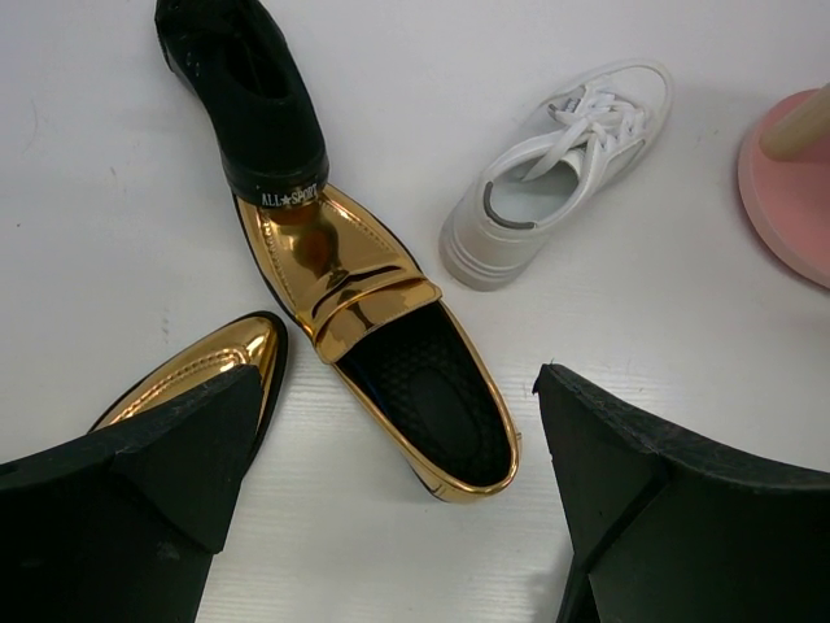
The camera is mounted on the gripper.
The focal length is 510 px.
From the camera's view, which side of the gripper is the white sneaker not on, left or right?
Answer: Left
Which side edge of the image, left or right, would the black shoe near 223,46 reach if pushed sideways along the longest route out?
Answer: Right
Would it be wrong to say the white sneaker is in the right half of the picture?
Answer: No
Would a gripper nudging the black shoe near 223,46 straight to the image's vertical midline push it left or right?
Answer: Right
